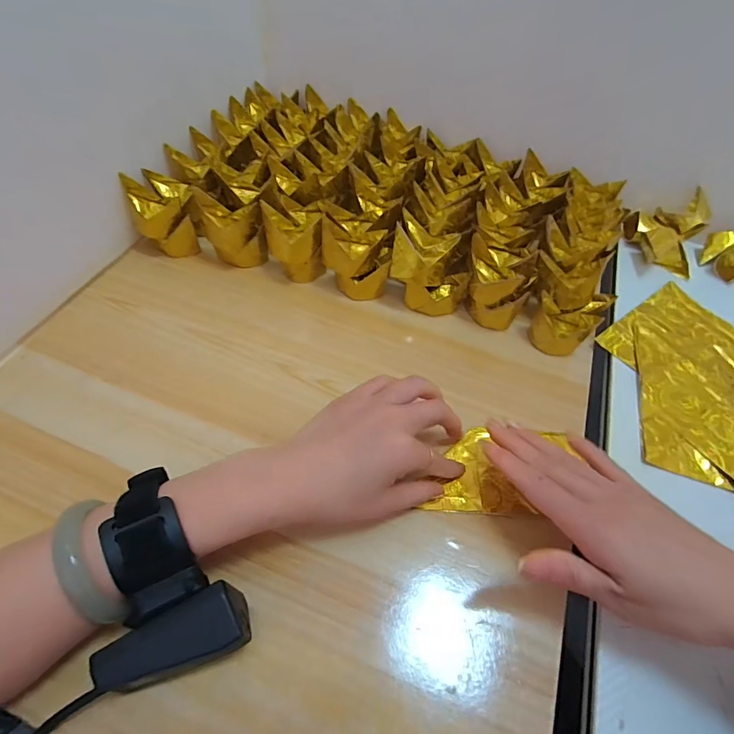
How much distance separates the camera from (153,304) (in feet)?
1.32

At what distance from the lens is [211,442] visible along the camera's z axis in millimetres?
317

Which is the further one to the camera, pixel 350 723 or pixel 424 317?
pixel 424 317

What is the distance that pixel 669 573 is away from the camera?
211 millimetres

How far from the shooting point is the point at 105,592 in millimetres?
217

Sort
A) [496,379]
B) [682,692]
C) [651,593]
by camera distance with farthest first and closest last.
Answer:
1. [496,379]
2. [682,692]
3. [651,593]

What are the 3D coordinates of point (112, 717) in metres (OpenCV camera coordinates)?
(-0.131, 0.180, 0.223)

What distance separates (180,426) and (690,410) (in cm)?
40.5

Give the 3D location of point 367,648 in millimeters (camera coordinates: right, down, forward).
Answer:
(1, 164, 250)

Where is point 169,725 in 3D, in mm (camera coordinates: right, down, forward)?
(-102, 186, 224)

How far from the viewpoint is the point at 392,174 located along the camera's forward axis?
0.48 m

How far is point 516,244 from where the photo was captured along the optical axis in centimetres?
41.8

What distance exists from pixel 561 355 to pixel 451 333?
103 mm

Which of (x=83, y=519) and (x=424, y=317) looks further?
(x=424, y=317)

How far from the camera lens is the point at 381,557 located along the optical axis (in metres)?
0.28

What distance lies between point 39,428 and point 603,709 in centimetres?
40.5

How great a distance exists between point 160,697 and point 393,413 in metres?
0.20

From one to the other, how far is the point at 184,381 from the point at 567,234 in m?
0.38

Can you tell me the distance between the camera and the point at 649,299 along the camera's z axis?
43.5 centimetres

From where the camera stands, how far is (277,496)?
24.5 cm

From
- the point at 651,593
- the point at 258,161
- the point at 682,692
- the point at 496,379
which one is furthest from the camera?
the point at 258,161

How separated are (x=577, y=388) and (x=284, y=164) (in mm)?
359

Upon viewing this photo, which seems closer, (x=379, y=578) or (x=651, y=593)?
(x=651, y=593)
